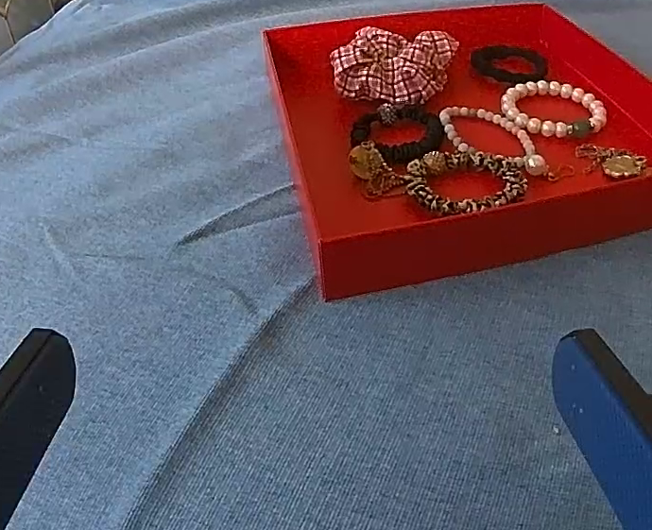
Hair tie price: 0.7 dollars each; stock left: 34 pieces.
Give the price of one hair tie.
Each hair tie costs 0.7 dollars.

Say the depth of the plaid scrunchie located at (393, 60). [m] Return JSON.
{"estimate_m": 0.360}

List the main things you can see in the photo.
red box, scrunchie, hair ties, beaded bracelets, blue cloth

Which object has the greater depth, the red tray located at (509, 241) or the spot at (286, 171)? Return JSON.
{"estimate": "spot at (286, 171)"}

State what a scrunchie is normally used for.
tying back hair

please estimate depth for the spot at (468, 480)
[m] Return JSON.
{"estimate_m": 0.189}

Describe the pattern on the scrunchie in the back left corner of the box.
pink and white plaid

